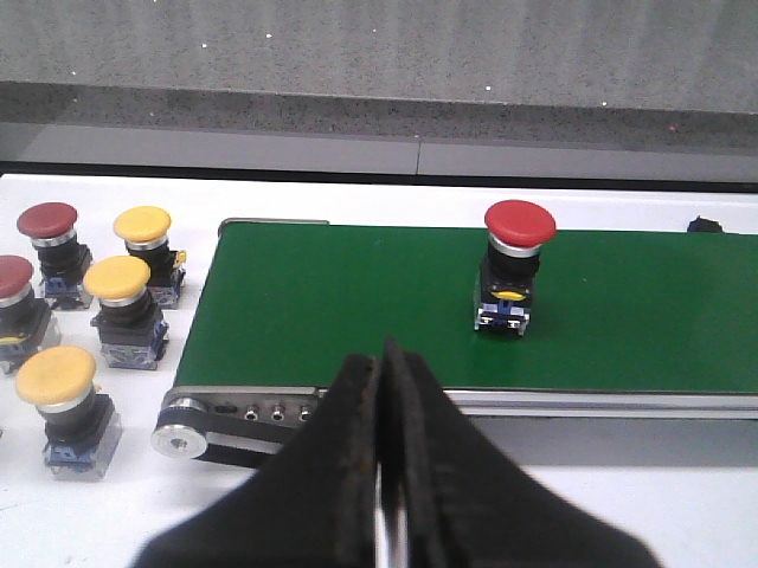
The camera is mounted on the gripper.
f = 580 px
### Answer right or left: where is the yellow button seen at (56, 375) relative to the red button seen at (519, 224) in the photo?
Left

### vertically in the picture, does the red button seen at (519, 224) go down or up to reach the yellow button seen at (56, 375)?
Down

